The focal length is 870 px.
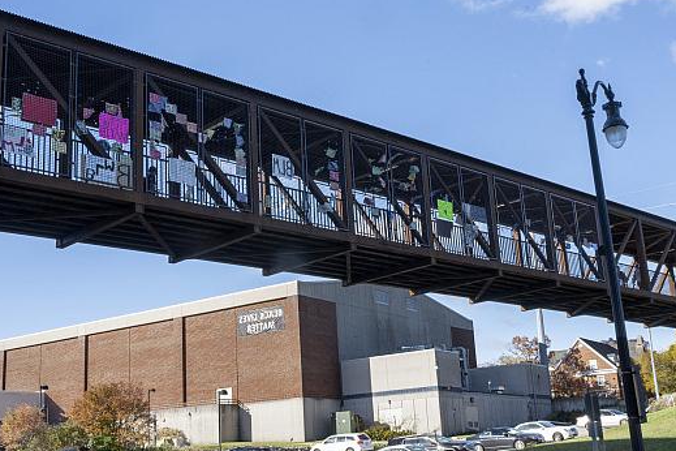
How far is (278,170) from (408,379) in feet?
164

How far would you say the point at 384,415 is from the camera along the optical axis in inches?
2883

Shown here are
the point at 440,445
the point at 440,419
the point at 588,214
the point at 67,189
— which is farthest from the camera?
the point at 440,419

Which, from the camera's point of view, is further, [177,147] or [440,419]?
[440,419]

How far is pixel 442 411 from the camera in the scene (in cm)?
7074

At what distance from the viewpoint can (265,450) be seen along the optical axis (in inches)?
2093

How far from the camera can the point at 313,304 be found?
76.1 meters

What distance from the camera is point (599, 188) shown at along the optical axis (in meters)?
15.2

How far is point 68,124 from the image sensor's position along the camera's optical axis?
20.1 m

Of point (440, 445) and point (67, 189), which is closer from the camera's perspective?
point (67, 189)

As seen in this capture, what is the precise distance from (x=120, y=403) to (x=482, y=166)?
3208 cm

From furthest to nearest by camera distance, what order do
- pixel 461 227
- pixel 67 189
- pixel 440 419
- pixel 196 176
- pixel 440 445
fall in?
pixel 440 419 > pixel 440 445 > pixel 461 227 > pixel 196 176 > pixel 67 189

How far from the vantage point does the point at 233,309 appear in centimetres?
7859

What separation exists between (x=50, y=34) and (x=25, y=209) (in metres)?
4.14

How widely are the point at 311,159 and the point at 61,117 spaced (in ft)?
27.4

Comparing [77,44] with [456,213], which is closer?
[77,44]

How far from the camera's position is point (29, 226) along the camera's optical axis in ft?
70.6

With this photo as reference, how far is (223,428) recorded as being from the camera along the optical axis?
74.3 metres

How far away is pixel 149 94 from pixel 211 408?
191 feet

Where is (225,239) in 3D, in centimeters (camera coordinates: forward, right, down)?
(2341, -303, 37)

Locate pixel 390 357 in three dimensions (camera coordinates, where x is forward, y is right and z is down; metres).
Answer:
(74.36, 4.40, 11.23)

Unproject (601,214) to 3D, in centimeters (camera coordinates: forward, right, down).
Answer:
(1516, 450, -19)

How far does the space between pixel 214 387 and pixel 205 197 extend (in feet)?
189
